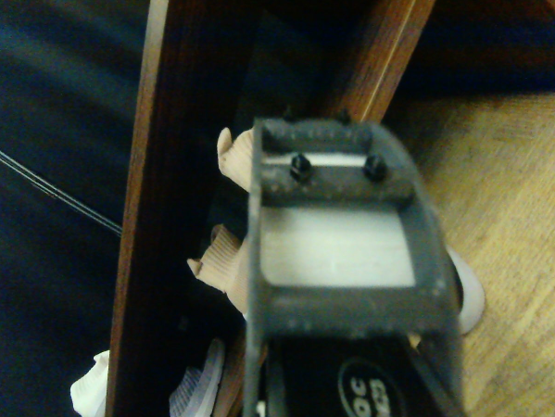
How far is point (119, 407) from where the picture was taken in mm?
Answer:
Approximately 285 millimeters
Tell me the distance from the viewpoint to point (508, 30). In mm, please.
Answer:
Approximately 162 millimeters
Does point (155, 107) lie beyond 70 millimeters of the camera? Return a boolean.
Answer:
True
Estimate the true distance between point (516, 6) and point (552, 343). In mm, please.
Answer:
Approximately 176 millimeters
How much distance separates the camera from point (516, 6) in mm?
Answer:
Approximately 143 millimeters
